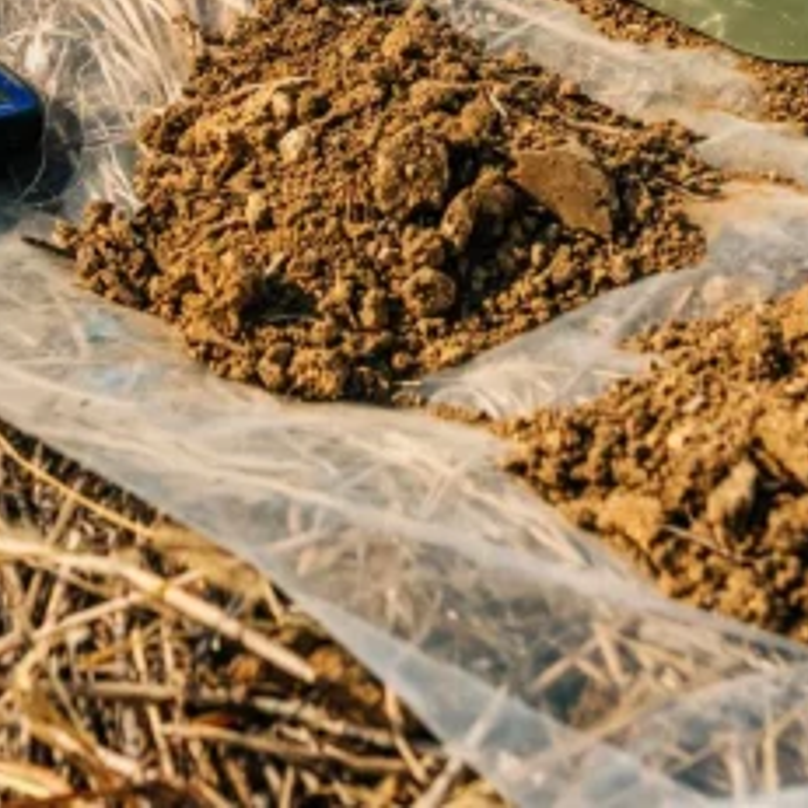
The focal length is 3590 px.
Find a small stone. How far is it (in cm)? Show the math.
Position in the image: (571, 187)
Opposite edges: (519, 155), (617, 225)
Size in the image = sqrt((617 - 519)**2 + (225 - 155)**2) = 120 px
Real size ~ 4.8 cm
Depth = focal length * real size / size in the image = 3590 * 4.8 / 120 = 143.6 cm
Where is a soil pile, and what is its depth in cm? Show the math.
Position in the image: (379, 194)
Opposite edges: (57, 236), (715, 180)
Size in the image = sqrt((715 - 57)**2 + (236 - 180)**2) = 660 px
Real size ~ 26.4 cm
Depth = focal length * real size / size in the image = 3590 * 26.4 / 660 = 143.6 cm
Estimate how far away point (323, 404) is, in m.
1.371
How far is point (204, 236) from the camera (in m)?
1.448
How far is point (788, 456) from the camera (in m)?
1.275
